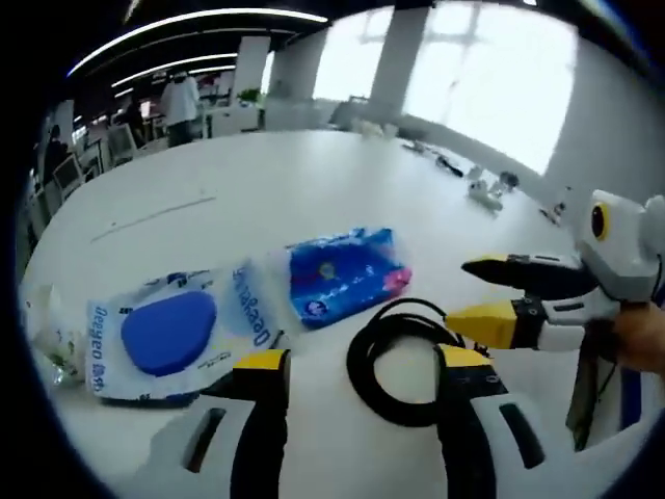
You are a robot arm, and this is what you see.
deeper of the point at (342, 93) and the point at (233, 305)	the point at (342, 93)
the point at (384, 304) depth estimate	22.0 cm
depth difference (the point at (306, 86) farther than the point at (342, 79))	81.9 cm
deeper object, the point at (354, 403) vs the point at (481, 288)	the point at (481, 288)
Distance (the point at (306, 86), the point at (342, 93))	143.9 cm
